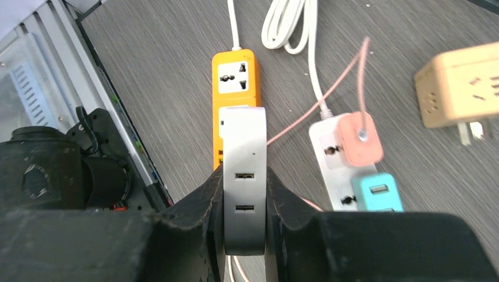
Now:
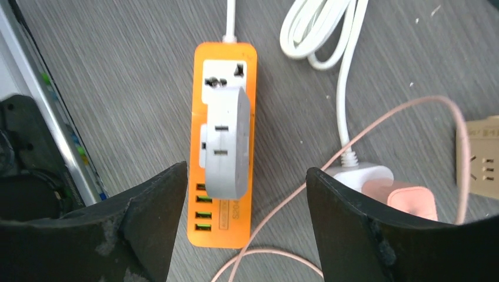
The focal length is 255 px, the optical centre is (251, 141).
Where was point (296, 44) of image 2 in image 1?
[274, 40]
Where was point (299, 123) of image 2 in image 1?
[286, 96]
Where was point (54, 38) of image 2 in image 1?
[118, 69]
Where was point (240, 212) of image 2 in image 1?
hidden
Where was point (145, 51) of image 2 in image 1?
[174, 67]
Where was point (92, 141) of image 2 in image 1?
[144, 133]
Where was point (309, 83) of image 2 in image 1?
[290, 67]
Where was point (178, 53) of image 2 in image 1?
[196, 63]
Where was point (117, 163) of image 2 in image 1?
[162, 146]
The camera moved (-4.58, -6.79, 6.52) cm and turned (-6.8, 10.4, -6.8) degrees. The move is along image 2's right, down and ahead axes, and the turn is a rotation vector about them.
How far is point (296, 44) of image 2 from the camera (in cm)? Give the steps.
Match in image 1: (274, 40)
Lens distortion: small
Without the rotation = (274, 40) rotated by (6.8, -10.4, 6.8) degrees = (242, 5)
Disparity in x = 242 - 296 = -54 px
Pixels from centre = 242 - 251 = -9 px
Depth = (focal length * move right - pixels from centre * move ahead) / disparity = (255 * (-4.58) - (-9) * 6.52) / (-54) = (-1167.9 - (-58.68)) / (-54) = -1109.22 / (-54) = 20.5 cm
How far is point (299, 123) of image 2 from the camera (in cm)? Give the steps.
Match in image 1: (286, 96)
Lens distortion: small
Without the rotation = (286, 96) rotated by (6.8, -10.4, 6.8) degrees = (247, 66)
Disparity in y = 66 - 123 = -57 px
Pixels from centre = 66 - 141 = -75 px
Depth = (focal length * move down - pixels from centre * move ahead) / disparity = (255 * (-6.79) - (-75) * 6.52) / (-57) = (-1731.45 - (-489)) / (-57) = -1242.45 / (-57) = 21.8 cm
